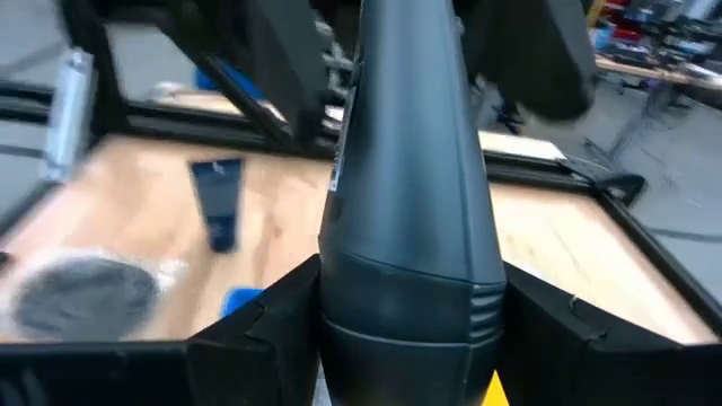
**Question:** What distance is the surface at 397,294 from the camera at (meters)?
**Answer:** Roughly 0.069 meters.

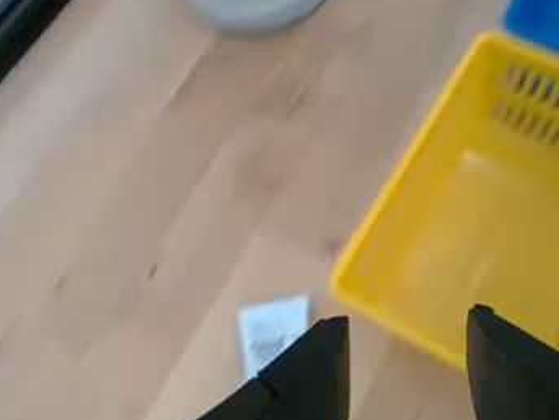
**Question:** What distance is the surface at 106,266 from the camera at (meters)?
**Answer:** Roughly 0.301 meters.

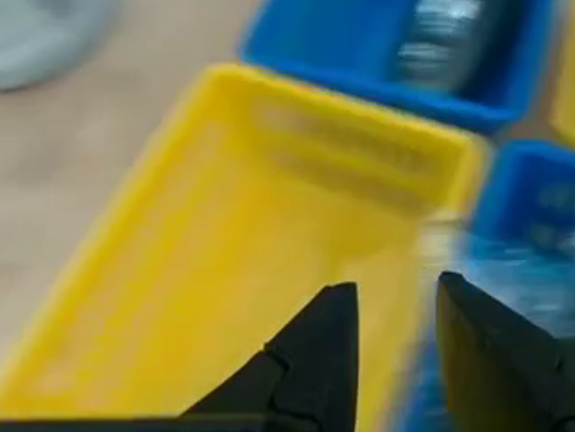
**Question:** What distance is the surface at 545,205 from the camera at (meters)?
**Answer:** Roughly 0.204 meters.

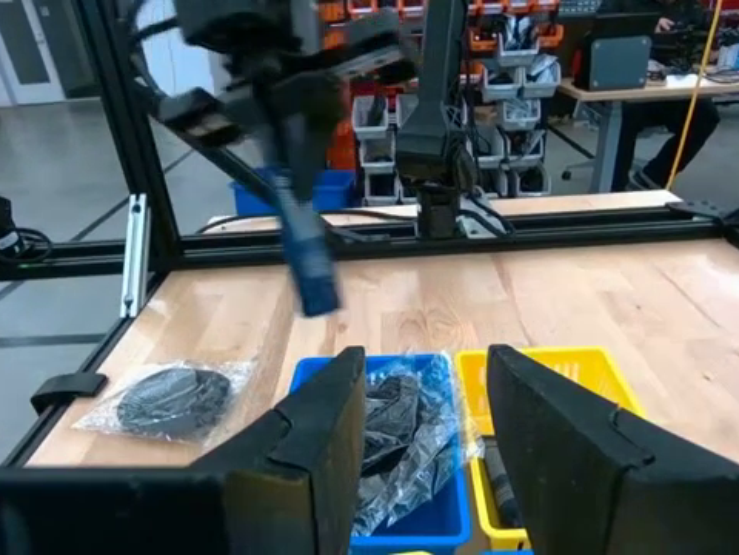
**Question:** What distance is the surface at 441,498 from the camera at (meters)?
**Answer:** Roughly 0.285 meters.

